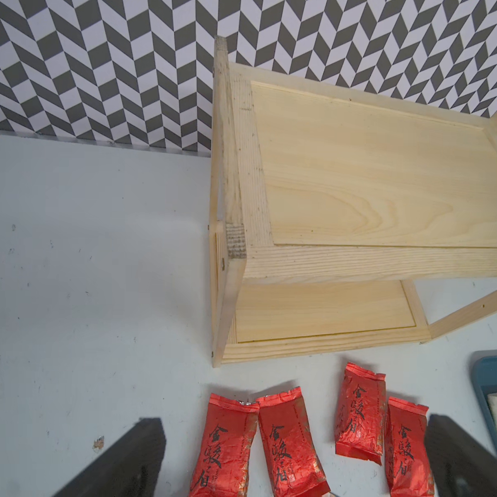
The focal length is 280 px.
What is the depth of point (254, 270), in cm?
15.1
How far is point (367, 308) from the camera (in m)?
0.396
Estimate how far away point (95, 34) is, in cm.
33.5
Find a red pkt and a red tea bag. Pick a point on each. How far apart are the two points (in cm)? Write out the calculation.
Red pkt: pixel (297, 477), depth ≈ 28.0 cm
Red tea bag: pixel (361, 404), depth ≈ 32.7 cm
Difference across the image ≈ 9.1 cm
Depth difference = 32.7 − 28.0 = 4.7 cm
Total distance = √(difference across the image² + depth difference²) = √(9.1² + 4.7²) = 10.2 cm
